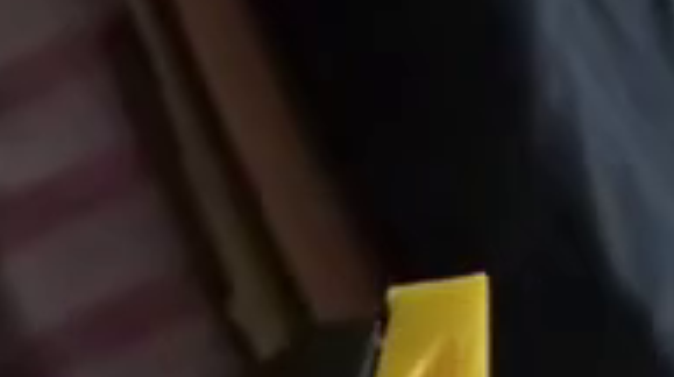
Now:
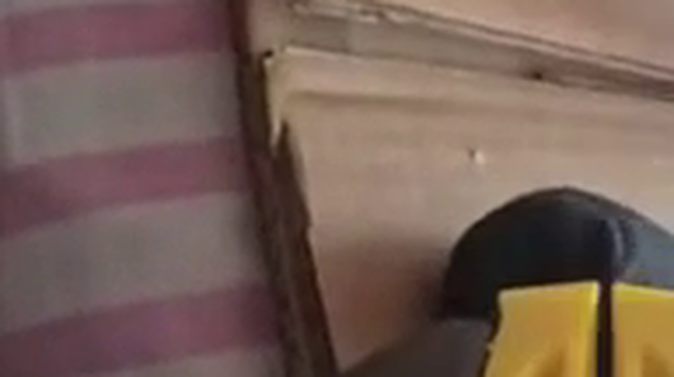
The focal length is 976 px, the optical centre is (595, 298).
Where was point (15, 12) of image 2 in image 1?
out of view
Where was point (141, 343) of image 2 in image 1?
out of view
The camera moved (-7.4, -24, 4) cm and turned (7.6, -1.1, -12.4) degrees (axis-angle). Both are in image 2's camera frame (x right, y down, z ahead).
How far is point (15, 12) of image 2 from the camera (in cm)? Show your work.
Same point in image 1: out of view, so can't triangulate
Estimated depth ≈ 28.6 cm
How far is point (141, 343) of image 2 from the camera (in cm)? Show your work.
Same point in image 1: out of view, so can't triangulate
Estimated depth ≈ 29.1 cm
